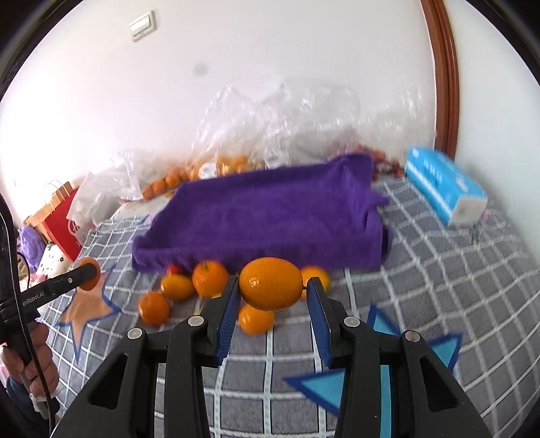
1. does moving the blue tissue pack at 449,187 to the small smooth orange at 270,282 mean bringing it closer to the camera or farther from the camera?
closer
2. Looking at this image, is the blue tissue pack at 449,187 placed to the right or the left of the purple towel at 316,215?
right
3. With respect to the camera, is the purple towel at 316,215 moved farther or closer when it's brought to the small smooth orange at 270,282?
closer
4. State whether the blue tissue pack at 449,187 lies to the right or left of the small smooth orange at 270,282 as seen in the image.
right
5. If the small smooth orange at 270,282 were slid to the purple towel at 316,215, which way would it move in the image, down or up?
up
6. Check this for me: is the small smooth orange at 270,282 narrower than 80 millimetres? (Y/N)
Y
